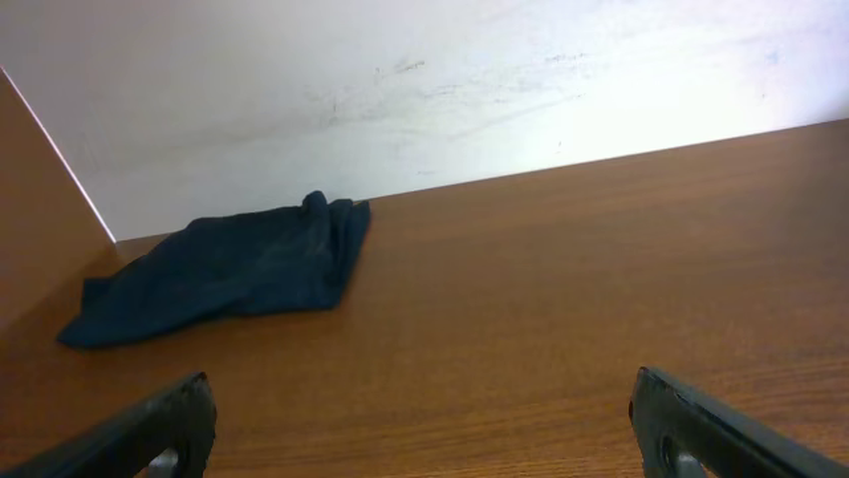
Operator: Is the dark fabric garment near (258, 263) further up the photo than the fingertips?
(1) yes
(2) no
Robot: (1) yes
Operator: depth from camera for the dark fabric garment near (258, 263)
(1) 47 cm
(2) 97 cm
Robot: (1) 47 cm
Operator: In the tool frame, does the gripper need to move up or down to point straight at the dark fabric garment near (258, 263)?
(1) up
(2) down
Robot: (2) down
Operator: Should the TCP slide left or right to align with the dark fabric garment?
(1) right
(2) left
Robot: (2) left
